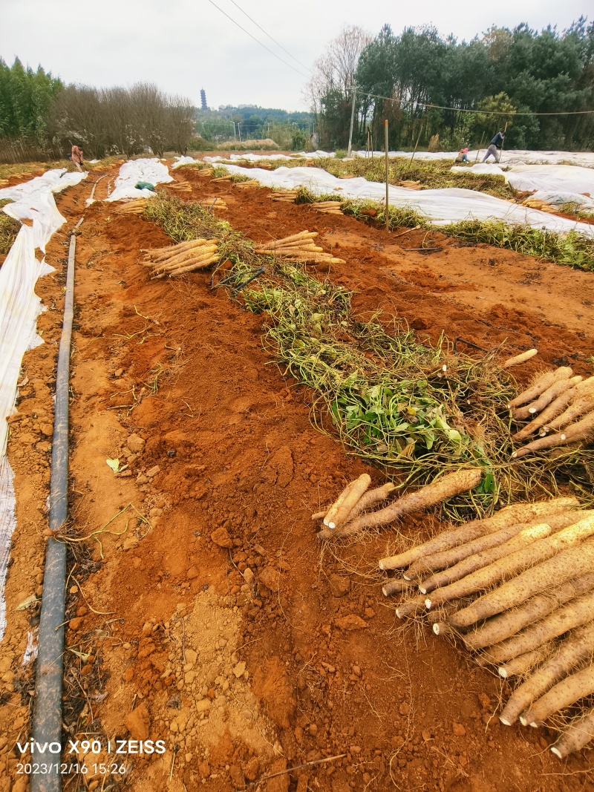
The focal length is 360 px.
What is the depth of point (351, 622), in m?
1.84
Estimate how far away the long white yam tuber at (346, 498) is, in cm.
220.3
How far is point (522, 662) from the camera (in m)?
1.55
